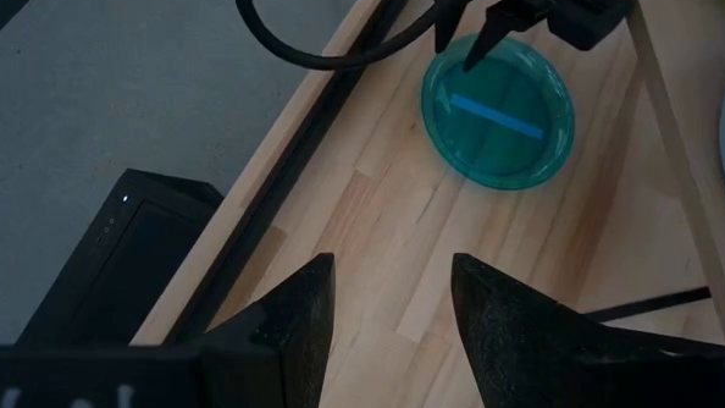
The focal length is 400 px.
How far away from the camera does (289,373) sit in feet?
0.20

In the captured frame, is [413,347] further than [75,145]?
No

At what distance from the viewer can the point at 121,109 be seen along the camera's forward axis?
1.09 metres

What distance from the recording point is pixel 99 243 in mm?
572

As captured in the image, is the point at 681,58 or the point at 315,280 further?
the point at 681,58

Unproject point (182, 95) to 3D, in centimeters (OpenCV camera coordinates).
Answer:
(-51.9, -31.1, 113.6)

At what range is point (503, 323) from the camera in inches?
3.00

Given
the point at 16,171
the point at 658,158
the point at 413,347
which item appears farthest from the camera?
the point at 16,171

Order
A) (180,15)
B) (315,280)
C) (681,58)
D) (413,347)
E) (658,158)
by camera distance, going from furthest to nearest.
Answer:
(180,15)
(658,158)
(413,347)
(681,58)
(315,280)

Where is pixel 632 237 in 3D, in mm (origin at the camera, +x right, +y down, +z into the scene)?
(269, 33, 389)

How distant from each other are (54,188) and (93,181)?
9.2 cm

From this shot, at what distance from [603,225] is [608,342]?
0.38 meters

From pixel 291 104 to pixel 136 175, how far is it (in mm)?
400

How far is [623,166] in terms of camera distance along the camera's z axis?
1.324ft

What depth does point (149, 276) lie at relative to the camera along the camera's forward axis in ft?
1.89

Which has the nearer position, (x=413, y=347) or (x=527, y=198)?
(x=413, y=347)

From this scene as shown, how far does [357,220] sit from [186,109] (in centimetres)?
98.3

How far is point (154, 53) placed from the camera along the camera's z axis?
3.759 ft

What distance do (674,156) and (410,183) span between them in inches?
7.33

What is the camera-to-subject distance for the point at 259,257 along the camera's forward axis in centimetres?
31.2

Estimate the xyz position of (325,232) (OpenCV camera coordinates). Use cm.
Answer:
(-3.1, 2.4, 32.7)

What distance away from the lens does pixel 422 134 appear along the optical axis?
363mm

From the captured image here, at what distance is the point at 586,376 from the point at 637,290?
405mm
